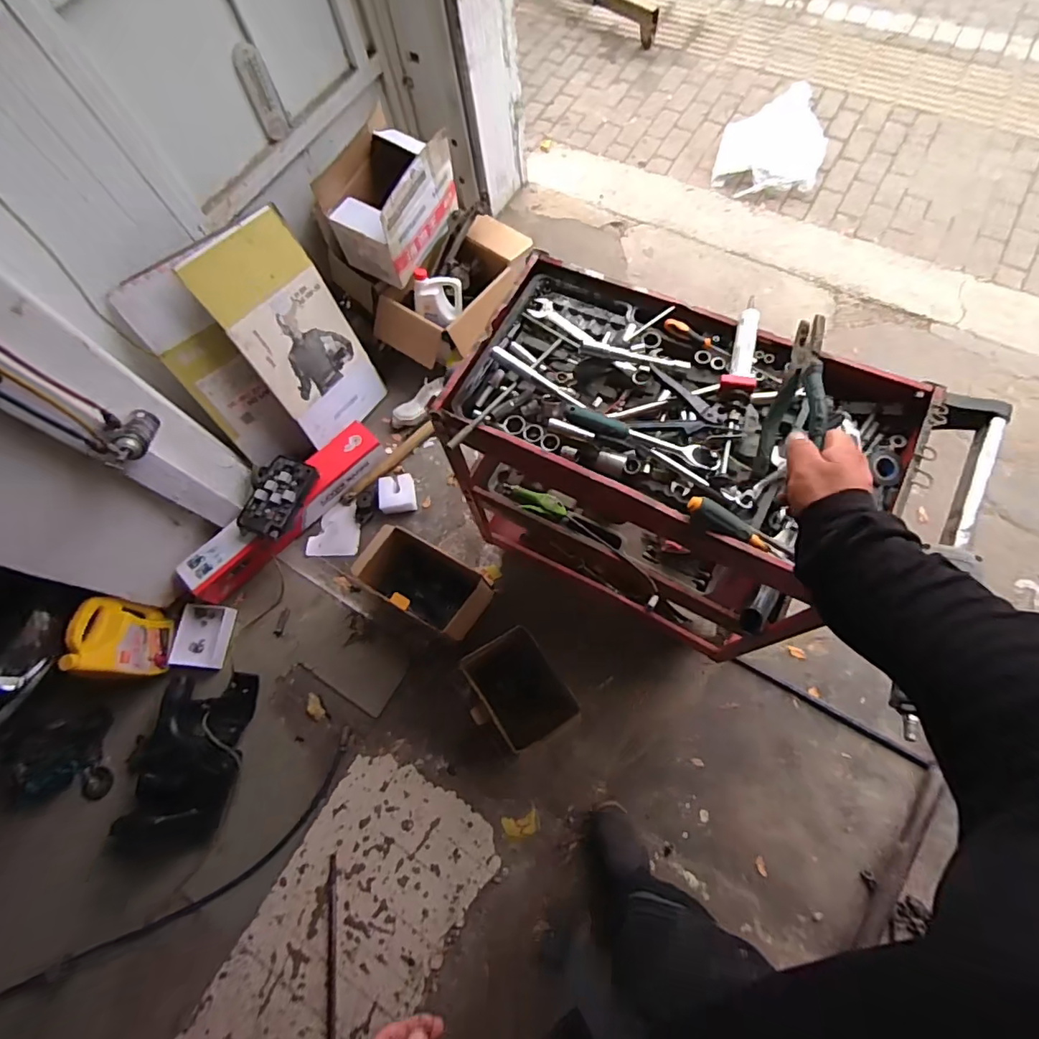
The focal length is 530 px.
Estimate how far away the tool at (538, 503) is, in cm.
115.5
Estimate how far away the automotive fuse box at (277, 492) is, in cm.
156.5
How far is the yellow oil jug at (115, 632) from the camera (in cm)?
143.8
